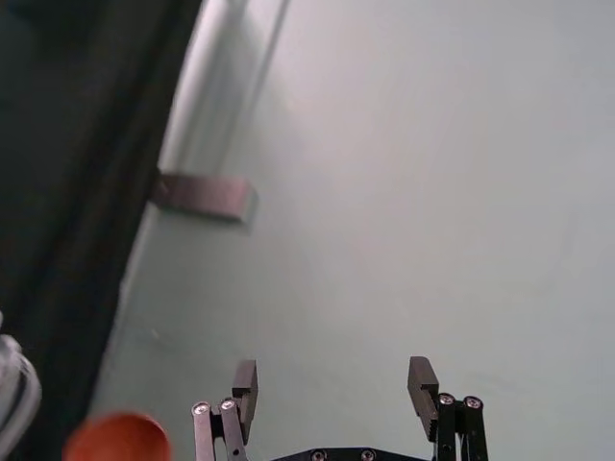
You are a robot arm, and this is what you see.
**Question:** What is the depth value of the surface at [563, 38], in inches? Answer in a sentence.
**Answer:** Relative to the camera, the surface at [563, 38] sits at a depth of 28.2 in.

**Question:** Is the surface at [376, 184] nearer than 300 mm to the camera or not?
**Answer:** nope

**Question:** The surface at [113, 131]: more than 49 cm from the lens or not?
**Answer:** yep

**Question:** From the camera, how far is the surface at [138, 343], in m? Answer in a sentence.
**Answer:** The z-distance from the camera to the surface at [138, 343] is 0.859 m.

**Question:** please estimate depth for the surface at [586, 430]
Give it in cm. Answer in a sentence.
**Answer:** The depth of the surface at [586, 430] is 55.7 cm.

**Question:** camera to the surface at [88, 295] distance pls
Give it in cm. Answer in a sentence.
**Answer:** Along the camera's viewing axis, the surface at [88, 295] is 83.4 cm out.

